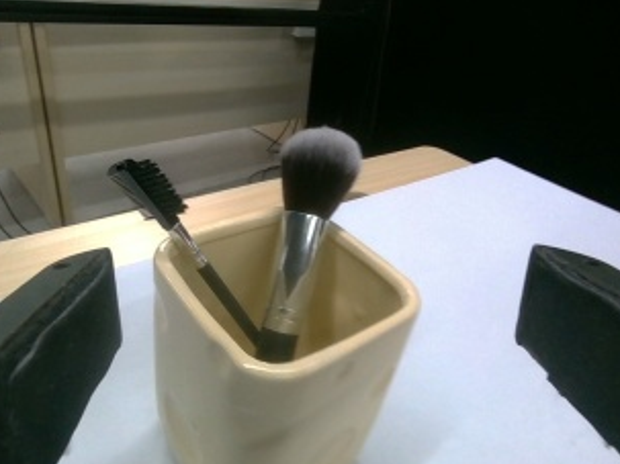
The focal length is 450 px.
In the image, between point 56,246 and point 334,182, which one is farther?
point 56,246

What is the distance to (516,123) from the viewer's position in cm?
111.6

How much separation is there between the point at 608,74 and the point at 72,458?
110.9 centimetres

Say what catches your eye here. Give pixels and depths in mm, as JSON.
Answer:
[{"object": "powder brush", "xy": [305, 223], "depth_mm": 184}, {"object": "comb brush", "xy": [166, 217], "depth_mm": 155}]

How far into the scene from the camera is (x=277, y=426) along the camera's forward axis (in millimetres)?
136

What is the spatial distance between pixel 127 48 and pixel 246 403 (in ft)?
4.514

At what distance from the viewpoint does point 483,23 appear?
1.131 metres

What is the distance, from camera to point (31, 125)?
1162mm

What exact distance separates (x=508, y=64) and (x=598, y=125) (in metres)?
0.258

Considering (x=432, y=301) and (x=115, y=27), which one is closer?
(x=432, y=301)

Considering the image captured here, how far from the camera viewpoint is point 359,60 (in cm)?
136.9

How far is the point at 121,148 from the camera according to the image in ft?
4.625

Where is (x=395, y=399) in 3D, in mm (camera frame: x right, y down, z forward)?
(49, 97, 260)

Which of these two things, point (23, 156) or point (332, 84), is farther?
point (332, 84)

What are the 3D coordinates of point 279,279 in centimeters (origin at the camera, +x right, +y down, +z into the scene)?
(-1.3, 2.0, 18.6)

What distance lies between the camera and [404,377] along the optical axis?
10.83 inches

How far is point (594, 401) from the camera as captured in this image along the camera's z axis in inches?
3.11

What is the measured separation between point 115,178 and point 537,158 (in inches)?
44.56
